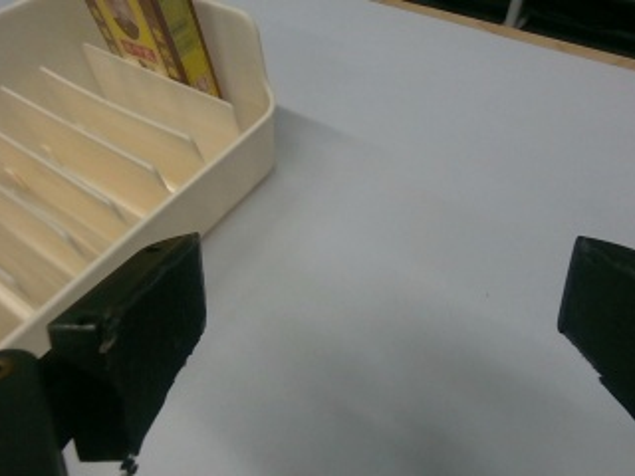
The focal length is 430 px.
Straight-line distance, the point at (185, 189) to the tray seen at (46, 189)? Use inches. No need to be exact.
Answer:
4 in.
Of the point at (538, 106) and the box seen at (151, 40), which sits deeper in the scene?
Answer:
The point at (538, 106).
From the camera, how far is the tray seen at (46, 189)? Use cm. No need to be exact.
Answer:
26 cm.
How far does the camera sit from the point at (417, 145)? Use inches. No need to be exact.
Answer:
12 in.
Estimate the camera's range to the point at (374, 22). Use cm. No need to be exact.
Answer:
40 cm.
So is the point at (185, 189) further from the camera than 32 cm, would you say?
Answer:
Nope.
